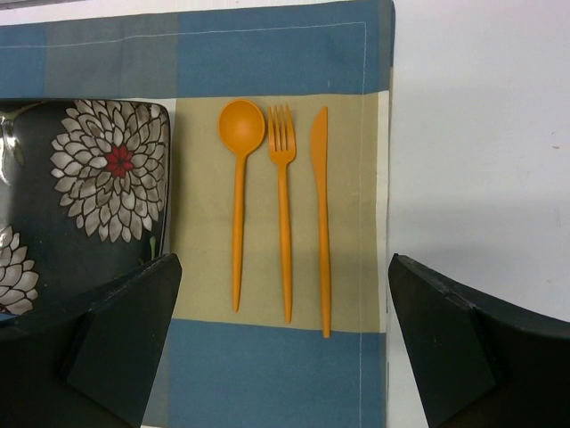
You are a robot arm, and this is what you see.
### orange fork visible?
yep

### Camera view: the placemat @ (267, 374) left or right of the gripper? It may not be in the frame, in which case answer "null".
Looks like left.

